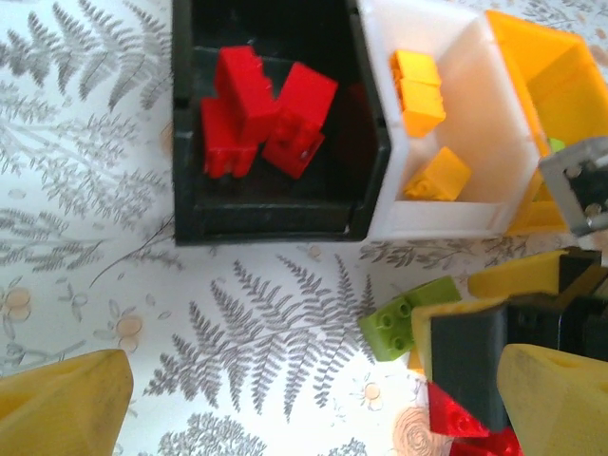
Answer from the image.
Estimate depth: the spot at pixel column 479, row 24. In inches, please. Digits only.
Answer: 11.5
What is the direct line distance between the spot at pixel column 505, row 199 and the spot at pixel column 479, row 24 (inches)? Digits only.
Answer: 5.7
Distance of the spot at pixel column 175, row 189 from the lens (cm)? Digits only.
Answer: 18.7
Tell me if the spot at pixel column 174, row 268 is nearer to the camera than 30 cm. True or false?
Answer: true
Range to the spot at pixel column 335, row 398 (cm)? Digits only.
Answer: 23.2
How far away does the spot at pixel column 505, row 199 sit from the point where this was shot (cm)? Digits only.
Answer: 27.2
